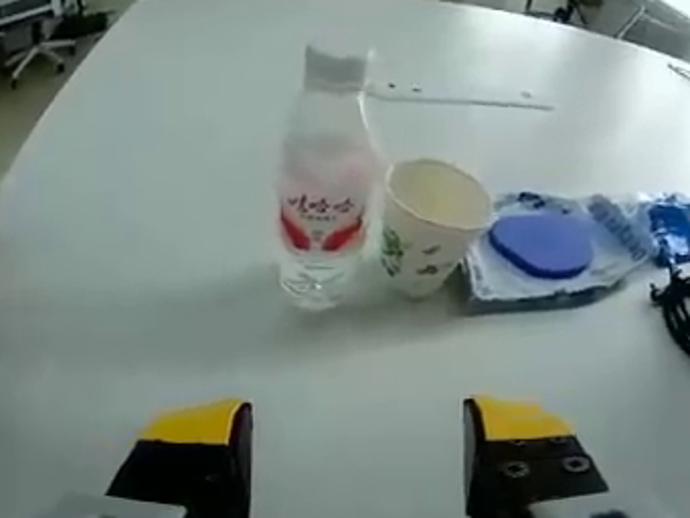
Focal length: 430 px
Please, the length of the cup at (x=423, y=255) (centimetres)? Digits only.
9.2
